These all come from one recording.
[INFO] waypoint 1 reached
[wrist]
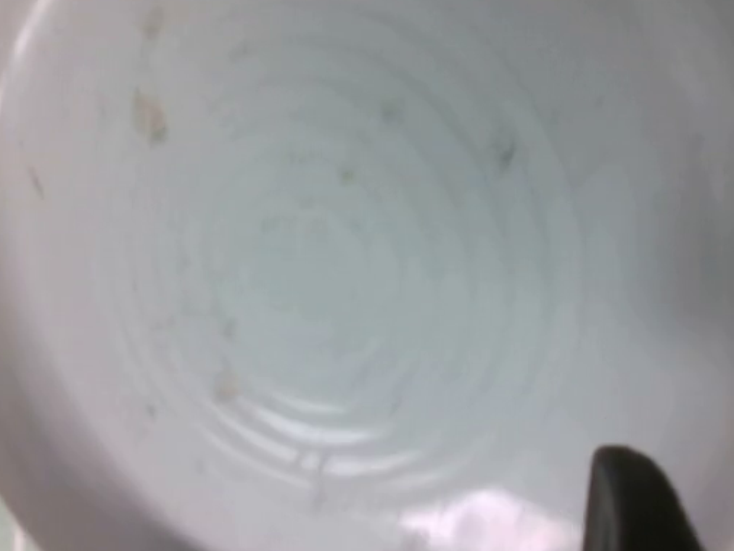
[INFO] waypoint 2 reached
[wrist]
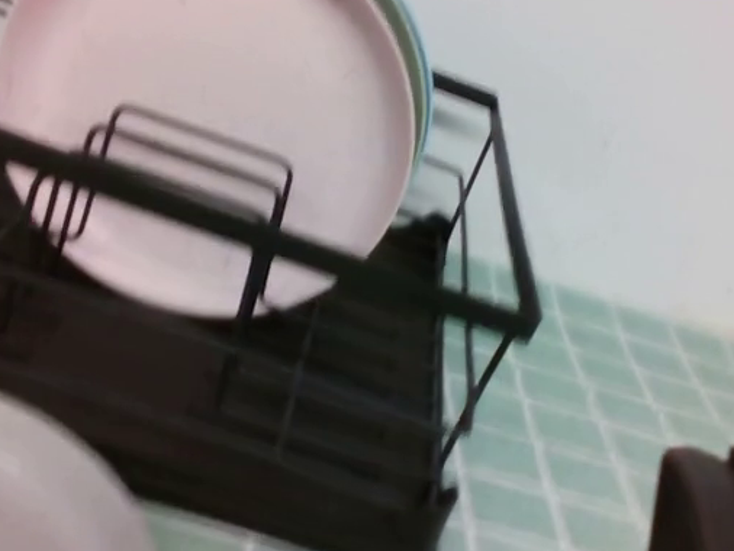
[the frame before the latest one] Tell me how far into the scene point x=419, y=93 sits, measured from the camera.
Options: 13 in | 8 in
8 in

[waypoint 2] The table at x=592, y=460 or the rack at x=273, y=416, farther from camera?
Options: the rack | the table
the table

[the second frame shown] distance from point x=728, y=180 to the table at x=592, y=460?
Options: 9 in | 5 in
9 in

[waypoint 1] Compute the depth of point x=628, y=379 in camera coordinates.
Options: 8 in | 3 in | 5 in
8 in

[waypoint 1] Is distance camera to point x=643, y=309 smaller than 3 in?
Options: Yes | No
No

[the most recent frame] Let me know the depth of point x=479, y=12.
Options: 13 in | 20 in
20 in

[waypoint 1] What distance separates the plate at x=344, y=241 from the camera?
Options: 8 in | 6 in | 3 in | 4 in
8 in

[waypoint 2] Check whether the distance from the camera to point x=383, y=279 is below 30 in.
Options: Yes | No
Yes

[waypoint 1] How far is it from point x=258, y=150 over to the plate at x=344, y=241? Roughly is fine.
1 in

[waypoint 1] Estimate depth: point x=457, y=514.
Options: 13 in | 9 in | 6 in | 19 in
9 in

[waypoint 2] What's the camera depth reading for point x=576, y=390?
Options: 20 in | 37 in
20 in

